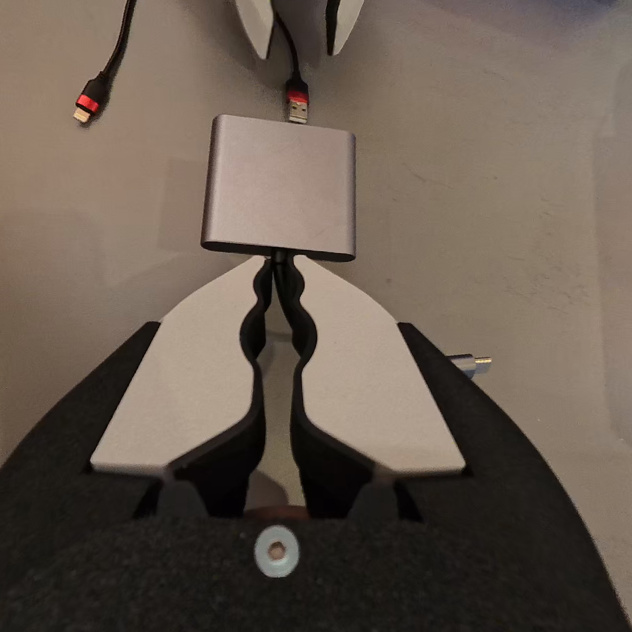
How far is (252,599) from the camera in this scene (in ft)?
0.154

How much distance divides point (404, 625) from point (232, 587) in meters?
0.020

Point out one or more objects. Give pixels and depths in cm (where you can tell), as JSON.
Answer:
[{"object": "grey table", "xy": [514, 132], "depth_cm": 28.2}, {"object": "short black lead", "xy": [278, 268]}]

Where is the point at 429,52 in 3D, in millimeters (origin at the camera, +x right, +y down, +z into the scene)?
(81, -194, 273)

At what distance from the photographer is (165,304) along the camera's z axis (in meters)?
0.194

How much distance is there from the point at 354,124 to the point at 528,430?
0.219 m

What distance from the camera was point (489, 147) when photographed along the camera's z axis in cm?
27.4

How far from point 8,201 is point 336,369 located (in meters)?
0.202

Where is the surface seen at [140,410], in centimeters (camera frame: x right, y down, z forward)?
(-3.4, 1.8, 7.1)

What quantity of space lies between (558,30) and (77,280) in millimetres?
407

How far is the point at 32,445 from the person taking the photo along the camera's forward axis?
0.207 feet

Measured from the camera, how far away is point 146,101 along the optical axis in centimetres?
20.6

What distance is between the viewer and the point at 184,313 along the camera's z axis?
9.5cm

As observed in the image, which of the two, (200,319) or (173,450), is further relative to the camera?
(200,319)

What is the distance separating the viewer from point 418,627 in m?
0.047

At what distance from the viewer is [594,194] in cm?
29.4

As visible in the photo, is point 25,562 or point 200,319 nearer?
point 25,562

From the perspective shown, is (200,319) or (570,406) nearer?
(200,319)
